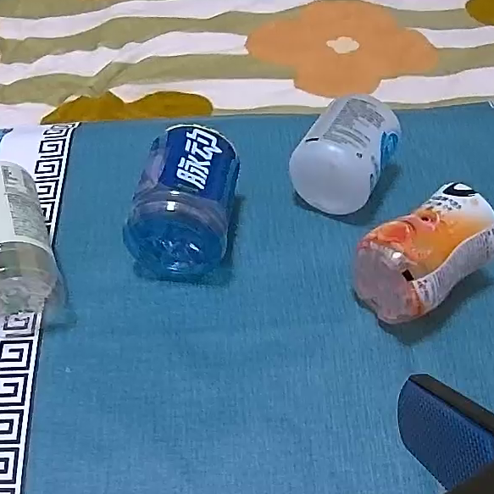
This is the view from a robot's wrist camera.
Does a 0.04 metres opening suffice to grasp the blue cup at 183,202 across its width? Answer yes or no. No
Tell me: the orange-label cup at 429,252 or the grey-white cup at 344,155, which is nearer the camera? The orange-label cup
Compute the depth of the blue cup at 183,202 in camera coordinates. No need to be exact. 0.38 metres
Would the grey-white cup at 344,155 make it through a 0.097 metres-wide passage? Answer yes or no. Yes
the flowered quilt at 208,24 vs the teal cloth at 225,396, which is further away The flowered quilt
